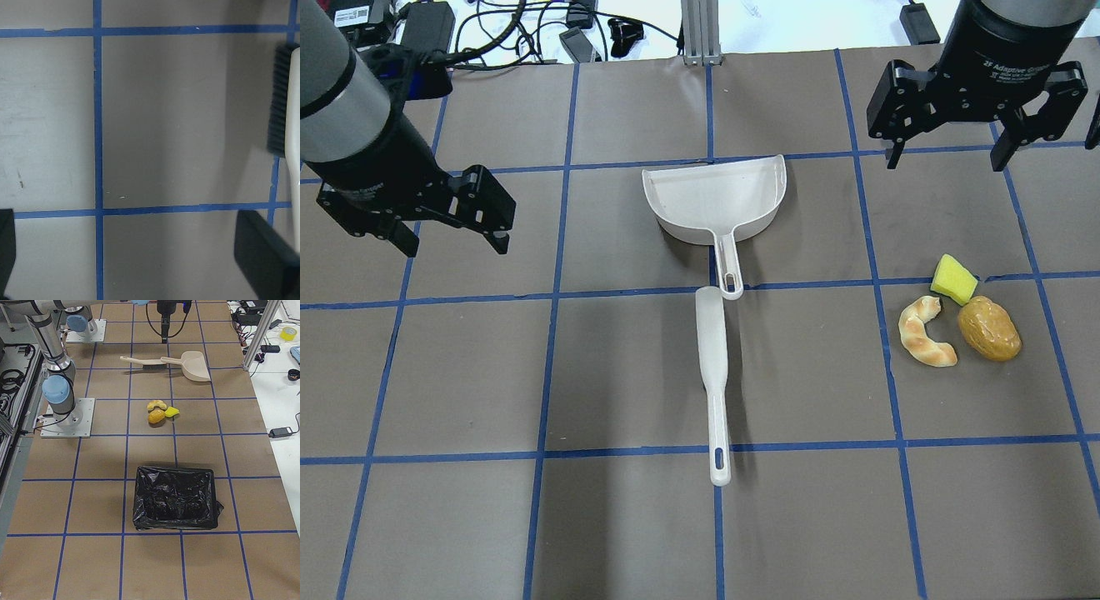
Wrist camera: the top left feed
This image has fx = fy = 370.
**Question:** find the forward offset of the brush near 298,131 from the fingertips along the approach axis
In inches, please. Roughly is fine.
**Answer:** 11

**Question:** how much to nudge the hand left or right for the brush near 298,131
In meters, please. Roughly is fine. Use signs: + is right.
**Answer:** 0.21

